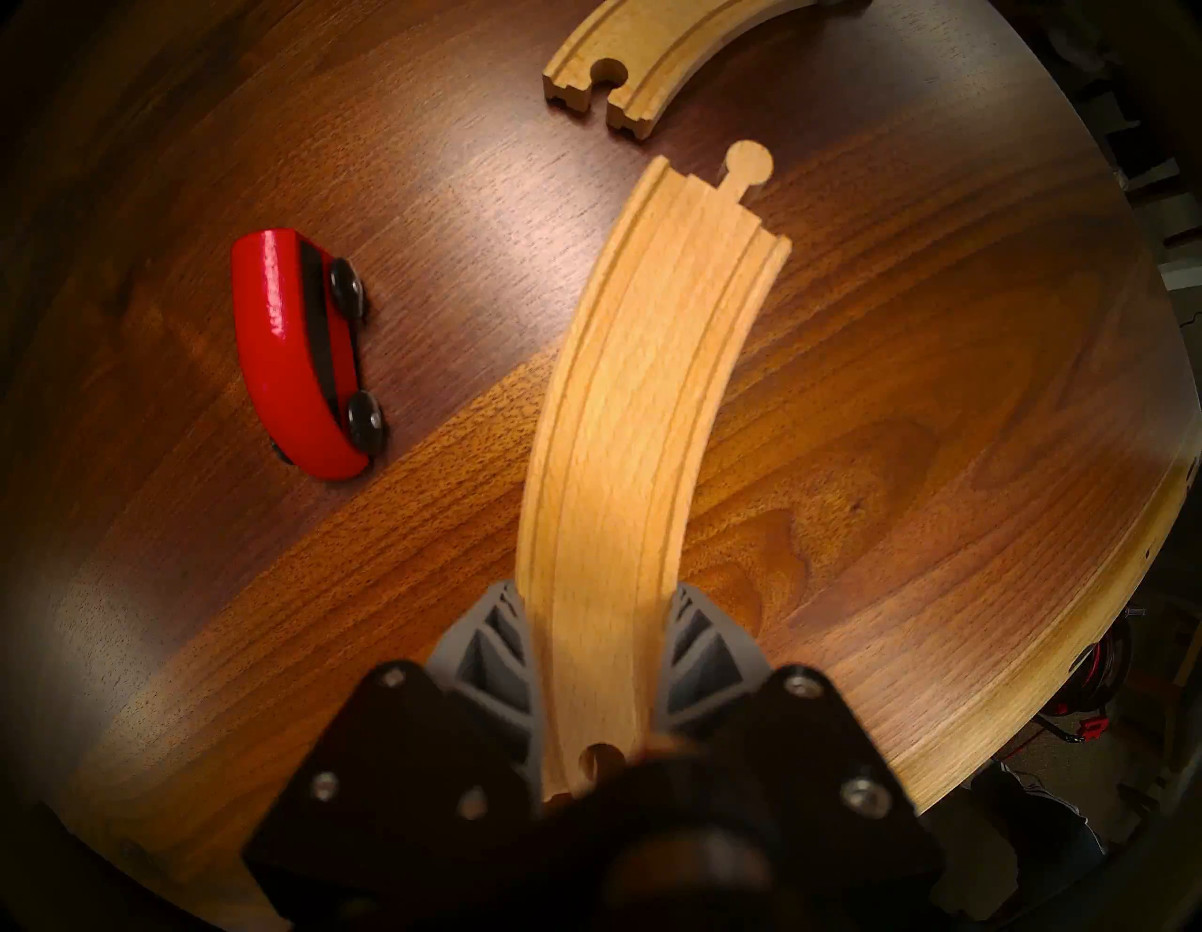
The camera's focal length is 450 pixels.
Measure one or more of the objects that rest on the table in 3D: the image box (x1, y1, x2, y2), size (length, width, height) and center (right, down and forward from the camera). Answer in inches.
red toy train: [231, 229, 385, 480], [2.7, 1.1, 1.5], [-3.3, -1.2, 5.0] in

